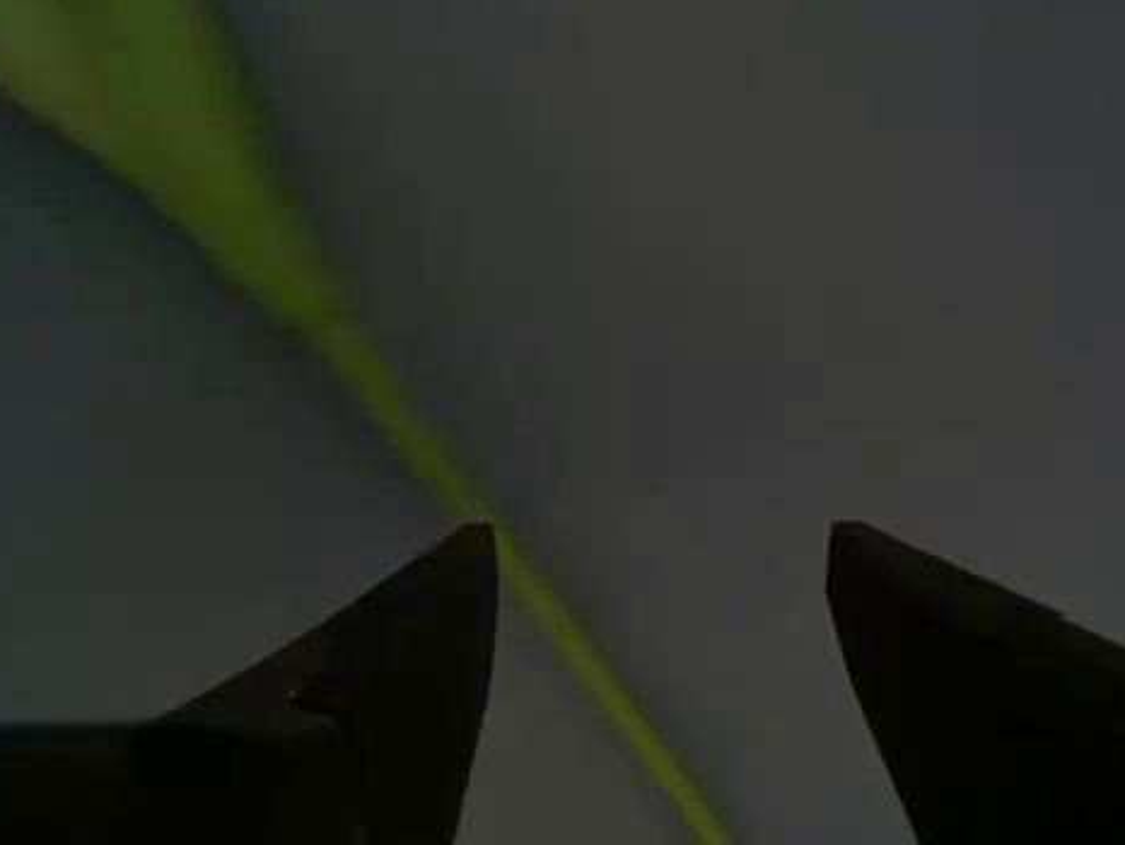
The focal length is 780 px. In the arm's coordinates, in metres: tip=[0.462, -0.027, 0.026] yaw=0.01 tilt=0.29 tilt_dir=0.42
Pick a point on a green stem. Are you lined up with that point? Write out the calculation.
Green stem: at (546, 614)
Where the gripper would land: (614, 492)
Gap right in the picture: about -0.012 m
Gap up in the picture: about -0.023 m
Picture right, in the arm's axes = (cos(yaw), sin(yaw)) = (cos(0.01), sin(0.01)) = (1.000, 0.010)
Picture up, in the arm's axes = (-sin(yaw), cos(yaw)) = (-0.010, 1.000)
Move = gap right * picture right + gap up * picture up = -0.012 * (1.000, 0.010) + (-0.023) * (-0.010, 1.000) = (-0.012, -0.023) m
Target = tip + move = (0.462, -0.027) + (-0.012, -0.023) = (0.450, -0.050) m
Length of the move = sqrt((-0.012)^2 + (-0.023)^2) = 0.026 m
Lined up (within 0.02 m)? 0.026 >= 0.02, so no
